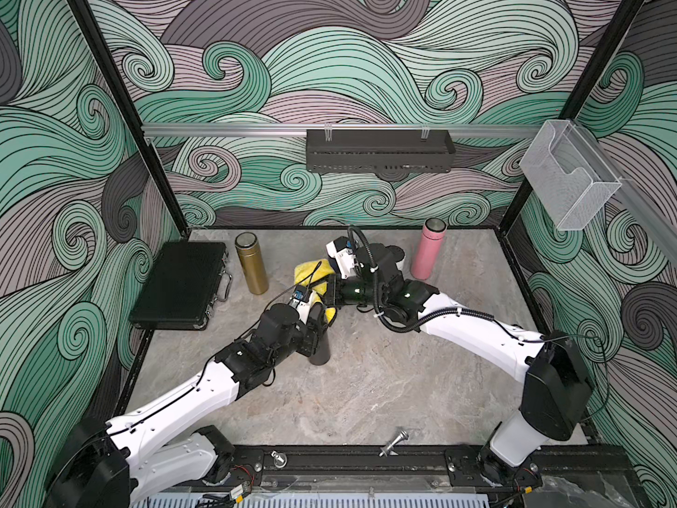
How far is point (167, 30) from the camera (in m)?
0.799
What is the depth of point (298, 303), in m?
0.695
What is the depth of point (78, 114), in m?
0.763
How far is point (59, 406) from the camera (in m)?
0.708
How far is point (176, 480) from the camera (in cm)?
56.6
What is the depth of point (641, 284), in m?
0.740
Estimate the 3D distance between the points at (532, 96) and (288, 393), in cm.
102.0
